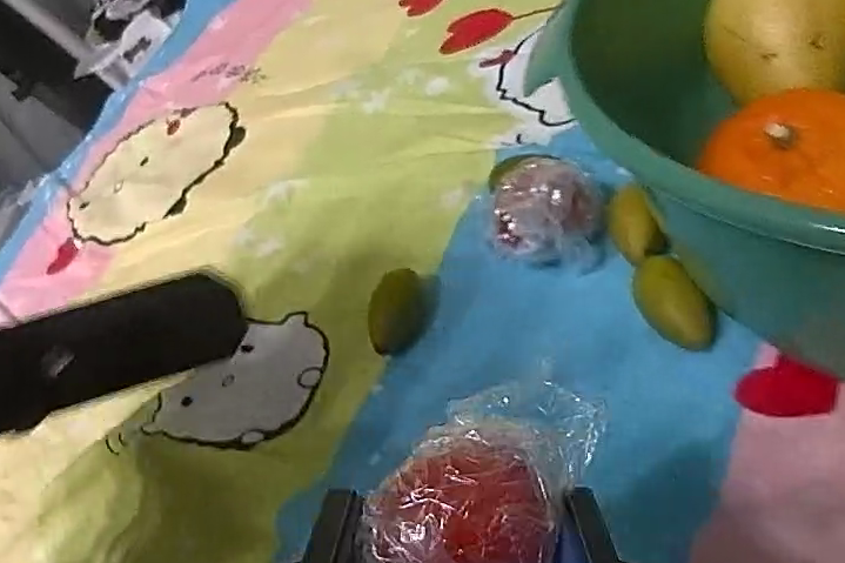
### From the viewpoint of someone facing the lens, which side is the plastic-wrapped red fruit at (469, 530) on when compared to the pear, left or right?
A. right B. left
A

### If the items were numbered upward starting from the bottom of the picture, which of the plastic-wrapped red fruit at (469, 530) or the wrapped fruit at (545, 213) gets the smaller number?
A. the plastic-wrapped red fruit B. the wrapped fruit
A

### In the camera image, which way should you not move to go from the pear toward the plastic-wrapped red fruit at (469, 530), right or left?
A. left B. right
B

